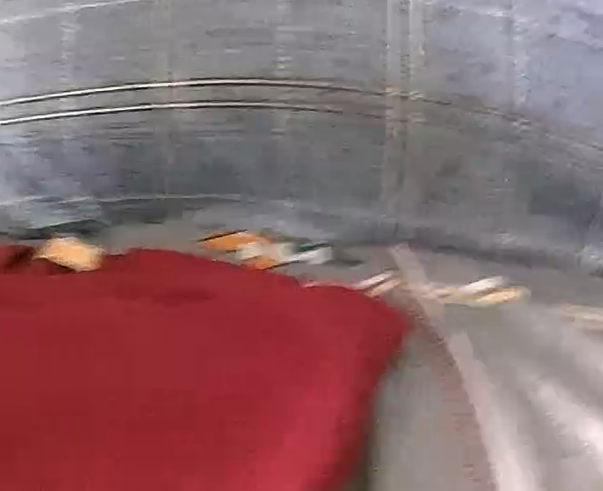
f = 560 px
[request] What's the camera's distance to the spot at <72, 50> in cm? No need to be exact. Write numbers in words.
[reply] Thirty-seven centimetres
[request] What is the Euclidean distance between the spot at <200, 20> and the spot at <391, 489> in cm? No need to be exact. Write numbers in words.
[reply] Thirty-one centimetres
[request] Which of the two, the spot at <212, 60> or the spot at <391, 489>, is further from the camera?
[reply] The spot at <212, 60>
